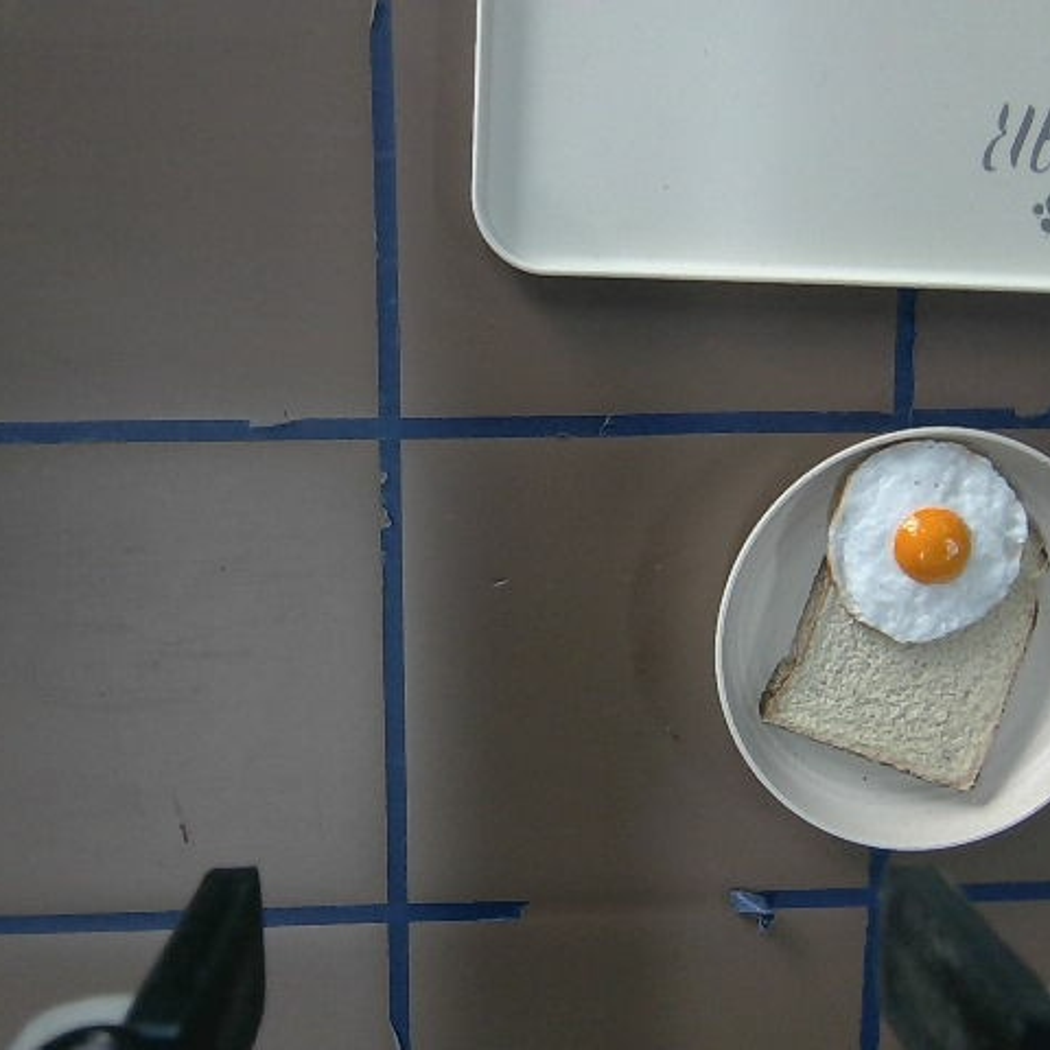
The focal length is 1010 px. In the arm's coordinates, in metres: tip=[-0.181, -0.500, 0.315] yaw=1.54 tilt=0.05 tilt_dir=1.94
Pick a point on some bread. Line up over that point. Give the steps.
Bread: pixel (917, 709)
Spot straight below the gripper: (482, 588)
Gap right in the picture ≈ 0.202 m
Gap up in the picture ≈ -0.059 m
Picture right, in the arm's axes = (cos(yaw), sin(yaw)) = (cos(1.54), sin(1.54)) = (0.031, 1.000)
Picture up, in the arm's axes = (-sin(yaw), cos(yaw)) = (-1.000, 0.031)
Move = gap right × picture right + gap up × picture up = 0.202 × (0.031, 1.000) + (-0.059) × (-1.000, 0.031) = (0.065, 0.200) m
New position = tip + move = (-0.181, -0.500) + (0.065, 0.200) = (-0.116, -0.300) m
Length of the move = √(0.065² + 0.200²) = 0.210 m
Lined up before the move (within 0.02 m)? 0.210 ≥ 0.02, so no
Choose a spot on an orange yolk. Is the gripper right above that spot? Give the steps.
Orange yolk: pixel (930, 541)
Spot straight below the gripper: (482, 588)
Gap right in the picture ≈ 0.196 m
Gap up in the picture ≈ 0.022 m
Picture right, in the arm's axes = (cos(yaw), sin(yaw)) = (cos(1.54), sin(1.54)) = (0.031, 1.000)
Picture up, in the arm's axes = (-sin(yaw), cos(yaw)) = (-1.000, 0.031)
Move = gap right × picture right + gap up × picture up = 0.196 × (0.031, 1.000) + 0.022 × (-1.000, 0.031) = (-0.016, 0.197) m
New position = tip + move = (-0.181, -0.500) + (-0.016, 0.197) = (-0.197, -0.303) m
Length of the move = √((-0.016)² + 0.197²) = 0.198 m
Lined up (within 0.02 m)? 0.198 ≥ 0.02, so no
